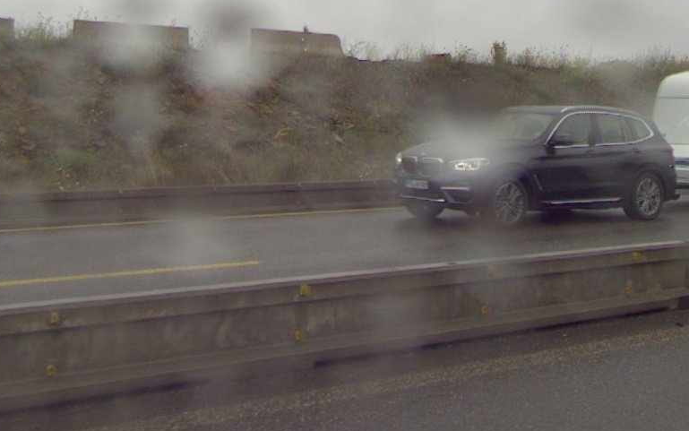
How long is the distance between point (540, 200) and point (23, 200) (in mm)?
7116

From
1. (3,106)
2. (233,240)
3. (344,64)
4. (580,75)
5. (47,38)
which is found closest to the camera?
(233,240)

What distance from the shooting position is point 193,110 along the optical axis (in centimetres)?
2050

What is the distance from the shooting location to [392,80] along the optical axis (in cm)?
2785

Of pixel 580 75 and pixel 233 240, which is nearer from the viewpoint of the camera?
pixel 233 240

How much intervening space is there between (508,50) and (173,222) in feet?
74.9

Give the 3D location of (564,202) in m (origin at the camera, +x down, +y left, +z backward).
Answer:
(-0.21, -3.08, -12.83)

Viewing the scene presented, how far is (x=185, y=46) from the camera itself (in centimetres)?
2274

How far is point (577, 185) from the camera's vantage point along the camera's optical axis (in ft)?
42.4

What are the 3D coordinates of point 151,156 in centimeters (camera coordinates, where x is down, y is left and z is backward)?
(-115, 395, -1775)

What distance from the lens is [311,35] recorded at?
28543mm

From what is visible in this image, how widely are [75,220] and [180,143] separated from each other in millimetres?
7623

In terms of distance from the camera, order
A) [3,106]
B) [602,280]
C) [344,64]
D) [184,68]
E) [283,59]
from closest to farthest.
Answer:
[602,280]
[3,106]
[184,68]
[283,59]
[344,64]

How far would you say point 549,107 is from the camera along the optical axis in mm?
30209

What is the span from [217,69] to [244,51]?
7.42 ft

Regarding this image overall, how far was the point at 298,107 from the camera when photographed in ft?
76.3

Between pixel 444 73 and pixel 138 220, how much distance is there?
19308mm

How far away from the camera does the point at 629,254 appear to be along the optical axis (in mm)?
6961

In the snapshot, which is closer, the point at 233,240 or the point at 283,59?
the point at 233,240

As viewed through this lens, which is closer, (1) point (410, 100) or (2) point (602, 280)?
(2) point (602, 280)

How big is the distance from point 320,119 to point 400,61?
21.1 feet

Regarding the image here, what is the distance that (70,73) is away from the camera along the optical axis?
19520 mm

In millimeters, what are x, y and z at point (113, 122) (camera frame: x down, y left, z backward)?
(-1975, 5126, -19134)
